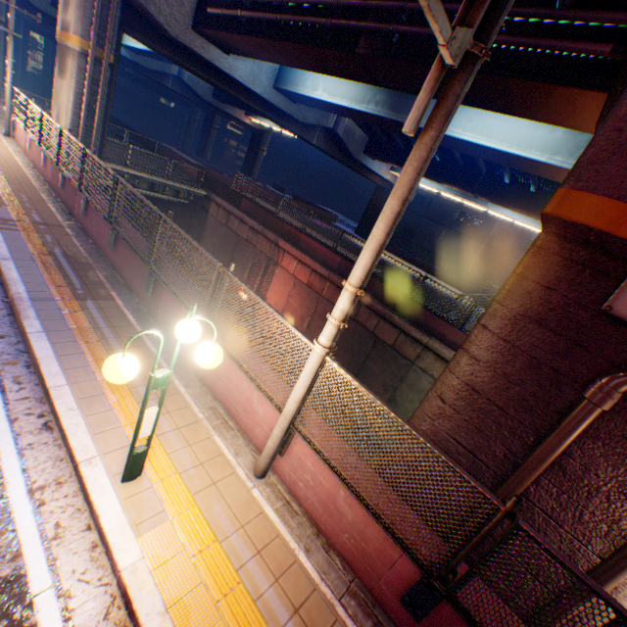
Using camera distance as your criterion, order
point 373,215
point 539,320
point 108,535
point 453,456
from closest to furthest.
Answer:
point 108,535, point 539,320, point 453,456, point 373,215

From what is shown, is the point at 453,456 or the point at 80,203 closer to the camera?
the point at 453,456

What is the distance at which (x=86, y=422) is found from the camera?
4246 mm

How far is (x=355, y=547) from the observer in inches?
153

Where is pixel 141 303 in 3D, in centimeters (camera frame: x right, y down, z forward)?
(-393, -24, 717)

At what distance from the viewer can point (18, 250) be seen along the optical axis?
279 inches

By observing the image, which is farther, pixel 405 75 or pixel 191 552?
pixel 405 75

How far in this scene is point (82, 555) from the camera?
3.21 metres

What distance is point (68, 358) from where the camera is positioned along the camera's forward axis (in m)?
5.05

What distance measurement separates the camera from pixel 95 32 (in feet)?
43.3

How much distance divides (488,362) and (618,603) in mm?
2434

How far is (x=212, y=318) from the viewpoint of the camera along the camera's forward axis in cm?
527

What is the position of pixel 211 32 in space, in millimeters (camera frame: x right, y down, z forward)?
(-4733, -12975, 14492)

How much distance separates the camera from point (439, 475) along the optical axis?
4.71m

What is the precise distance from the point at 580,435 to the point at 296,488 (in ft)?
11.9

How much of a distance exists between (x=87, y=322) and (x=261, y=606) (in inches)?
214

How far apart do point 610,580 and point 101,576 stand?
528 centimetres

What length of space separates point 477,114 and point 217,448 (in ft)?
49.5

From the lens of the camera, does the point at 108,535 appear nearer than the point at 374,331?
Yes

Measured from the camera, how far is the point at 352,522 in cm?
391

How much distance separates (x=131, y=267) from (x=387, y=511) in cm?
731

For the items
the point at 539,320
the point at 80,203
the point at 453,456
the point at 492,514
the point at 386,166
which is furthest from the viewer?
the point at 386,166

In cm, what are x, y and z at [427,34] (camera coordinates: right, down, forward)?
(296, -724, 814)
